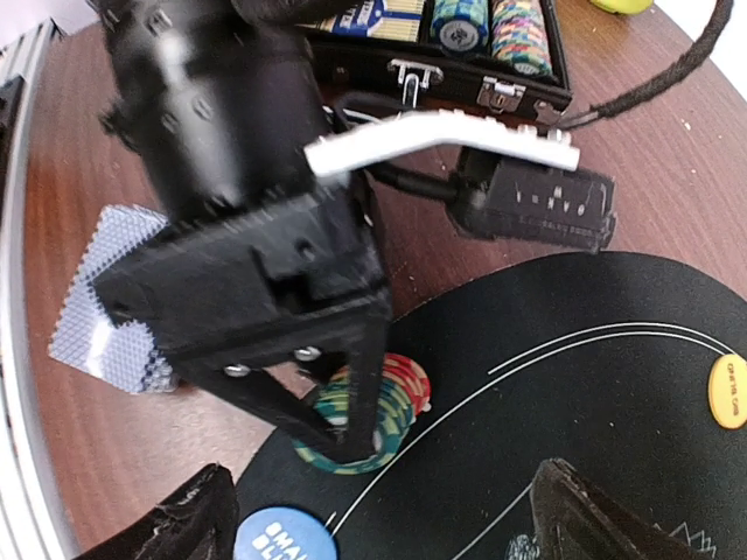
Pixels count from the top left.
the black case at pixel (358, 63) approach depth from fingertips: 191mm
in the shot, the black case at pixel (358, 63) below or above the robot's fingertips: Above
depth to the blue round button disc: 151mm
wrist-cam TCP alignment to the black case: Left 14mm, up 120mm
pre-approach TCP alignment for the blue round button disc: Left 49mm, down 81mm
